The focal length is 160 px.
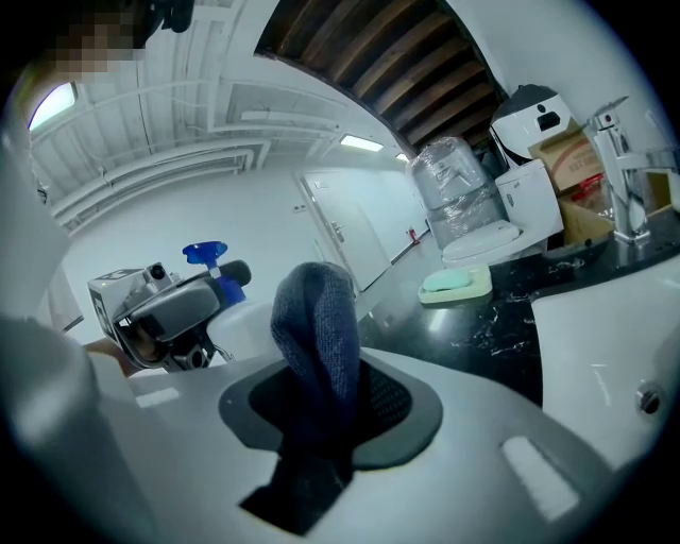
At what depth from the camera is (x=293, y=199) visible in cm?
206.3

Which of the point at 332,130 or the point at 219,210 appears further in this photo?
the point at 332,130

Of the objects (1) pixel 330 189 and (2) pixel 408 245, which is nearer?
(1) pixel 330 189

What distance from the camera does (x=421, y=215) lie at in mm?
4280

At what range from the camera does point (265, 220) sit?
5.829ft

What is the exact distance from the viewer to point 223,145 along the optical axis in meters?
1.190

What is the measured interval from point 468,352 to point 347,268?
85.17 inches

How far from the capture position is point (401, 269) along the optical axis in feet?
8.609

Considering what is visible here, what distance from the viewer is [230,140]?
121.6 centimetres

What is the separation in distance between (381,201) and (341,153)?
4.316 feet

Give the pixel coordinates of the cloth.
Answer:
(316,325)

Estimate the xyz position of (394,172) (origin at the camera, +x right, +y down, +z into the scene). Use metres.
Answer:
(1.681, -2.597, 4.040)

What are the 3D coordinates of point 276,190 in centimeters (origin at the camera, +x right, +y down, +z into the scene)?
(-78.3, -97.1, 194.7)

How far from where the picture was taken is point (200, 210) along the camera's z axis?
1365 mm

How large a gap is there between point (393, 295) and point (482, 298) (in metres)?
0.195

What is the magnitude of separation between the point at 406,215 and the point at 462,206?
3.081 metres

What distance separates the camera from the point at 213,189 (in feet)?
4.834

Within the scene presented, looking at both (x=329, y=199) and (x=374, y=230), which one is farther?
(x=374, y=230)
